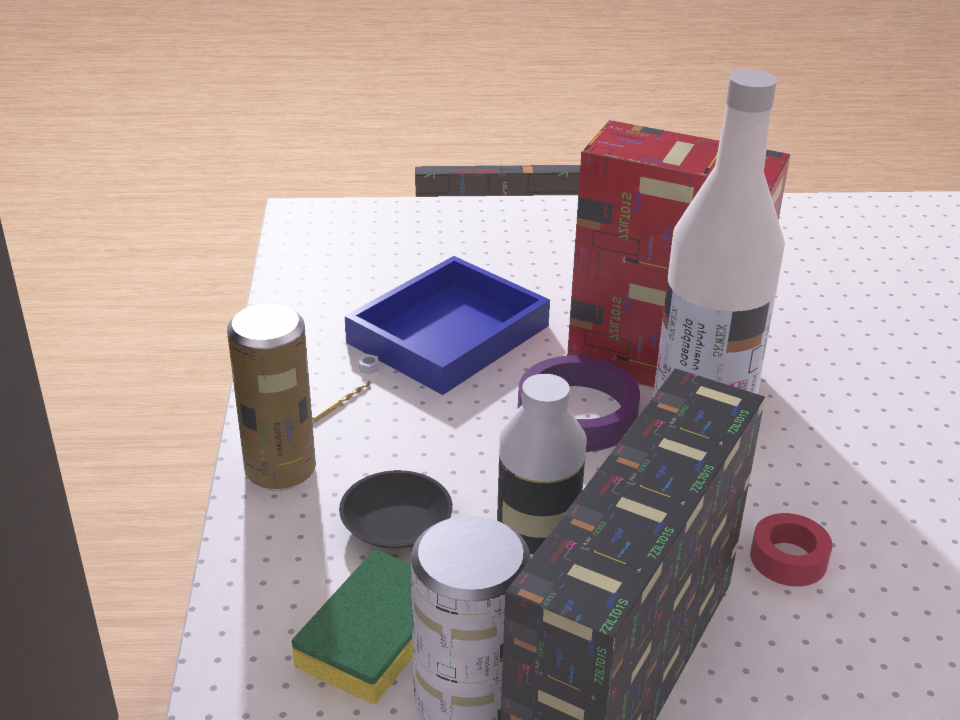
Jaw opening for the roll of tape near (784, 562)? about 5.2 centimetres
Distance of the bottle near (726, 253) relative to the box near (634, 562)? about 27.2 centimetres
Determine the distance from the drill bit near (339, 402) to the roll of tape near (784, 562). about 37.0 centimetres
